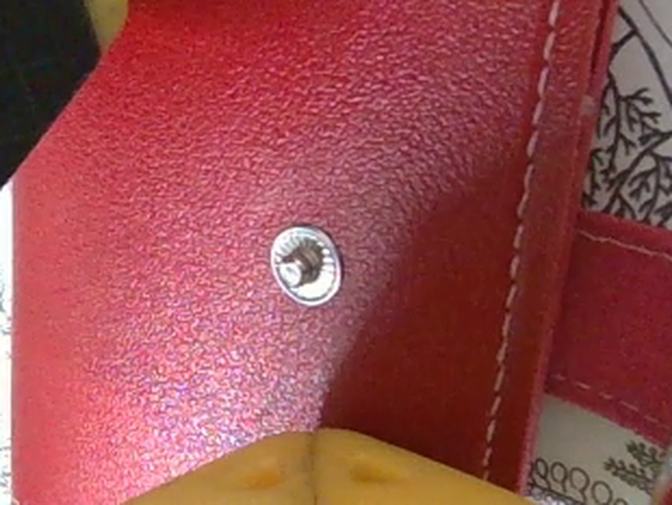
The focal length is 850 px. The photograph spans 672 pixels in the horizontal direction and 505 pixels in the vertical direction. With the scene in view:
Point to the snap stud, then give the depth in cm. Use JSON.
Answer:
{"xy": [304, 263], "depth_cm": 9.1}

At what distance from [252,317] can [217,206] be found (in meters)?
0.01

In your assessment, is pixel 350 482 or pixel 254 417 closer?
pixel 350 482

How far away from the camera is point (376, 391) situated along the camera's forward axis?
9.2 cm

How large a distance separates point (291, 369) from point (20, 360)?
0.05m

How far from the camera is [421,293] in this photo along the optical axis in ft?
0.28

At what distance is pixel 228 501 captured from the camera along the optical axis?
7.6 cm

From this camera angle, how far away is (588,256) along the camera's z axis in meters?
0.09

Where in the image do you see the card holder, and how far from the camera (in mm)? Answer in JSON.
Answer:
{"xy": [341, 63], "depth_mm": 83}

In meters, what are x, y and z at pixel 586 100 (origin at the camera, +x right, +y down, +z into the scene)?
(0.023, -0.014, 0.076)

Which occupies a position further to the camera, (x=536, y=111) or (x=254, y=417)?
(x=254, y=417)

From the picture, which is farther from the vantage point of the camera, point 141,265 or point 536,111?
point 141,265

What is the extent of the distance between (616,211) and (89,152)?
0.198ft

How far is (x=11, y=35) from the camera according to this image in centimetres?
6.4

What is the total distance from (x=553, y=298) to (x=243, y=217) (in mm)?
34

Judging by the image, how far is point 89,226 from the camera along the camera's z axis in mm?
104

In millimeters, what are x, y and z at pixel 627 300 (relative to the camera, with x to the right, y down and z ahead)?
(29, 5, 86)

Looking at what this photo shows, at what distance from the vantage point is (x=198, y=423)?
0.10 m

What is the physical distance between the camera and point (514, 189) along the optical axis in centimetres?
7.9
